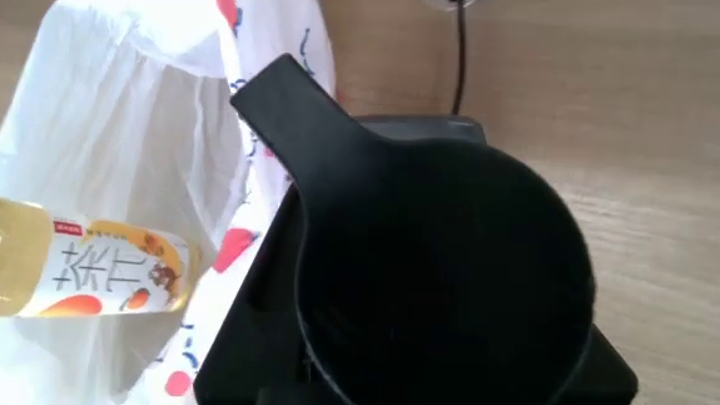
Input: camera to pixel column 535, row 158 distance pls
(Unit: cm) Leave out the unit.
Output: 27.3
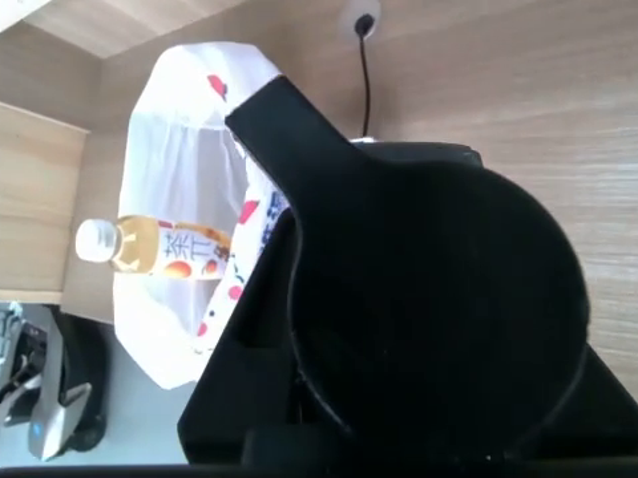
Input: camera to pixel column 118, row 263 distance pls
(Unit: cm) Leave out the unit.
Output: 43.0
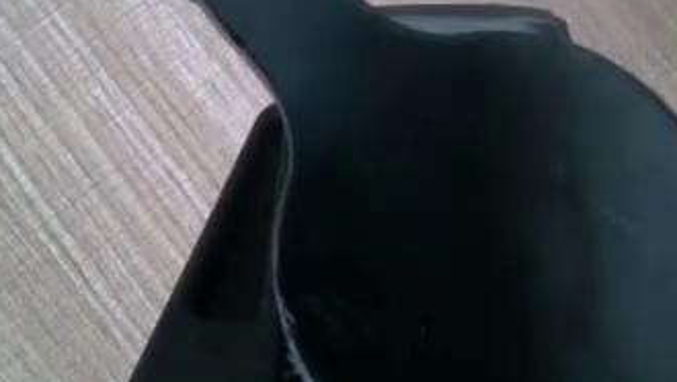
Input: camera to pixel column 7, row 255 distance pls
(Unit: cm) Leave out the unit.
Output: 18.5
